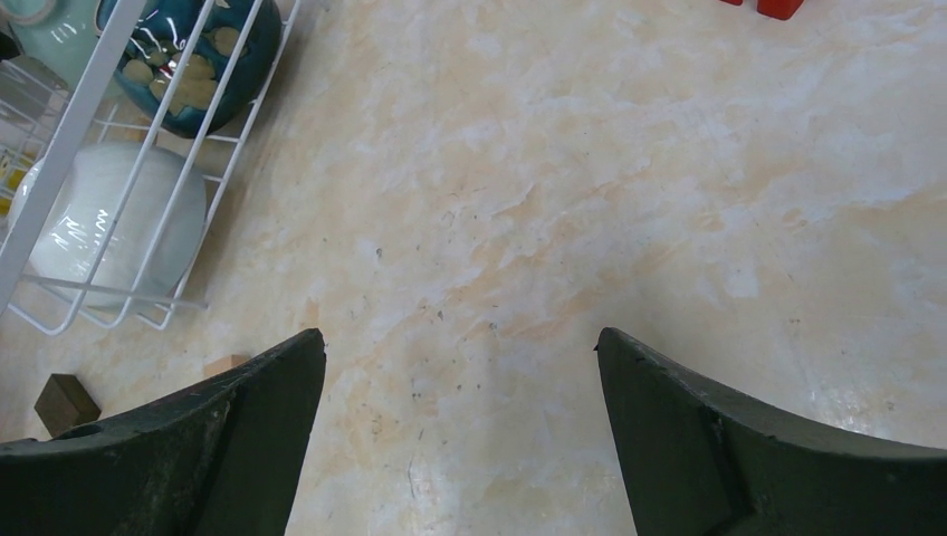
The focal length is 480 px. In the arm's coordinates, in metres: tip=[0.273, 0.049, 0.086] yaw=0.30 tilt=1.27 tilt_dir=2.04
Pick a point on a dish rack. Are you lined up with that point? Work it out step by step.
Dish rack: pixel (84, 116)
Where the gripper would land if lowered vertically: (542, 372)
Offset right in the picture ≈ -0.184 m
Offset up in the picture ≈ 0.119 m
Picture right, in the arm's axes = (cos(yaw), sin(yaw)) = (cos(0.30), sin(0.30)) = (0.955, 0.296)
Picture up, in the arm's axes = (-sin(yaw), cos(yaw)) = (-0.296, 0.955)
Move = offset right × picture right + offset up × picture up = -0.184 × (0.955, 0.296) + 0.119 × (-0.296, 0.955) = (-0.211, 0.059) m
New position = tip + move = (0.273, 0.049) + (-0.211, 0.059) = (0.062, 0.108) m
Length of the move = √((-0.211)² + 0.059²) = 0.219 m
Lined up (within 0.02 m)? 0.219 ≥ 0.02, so no
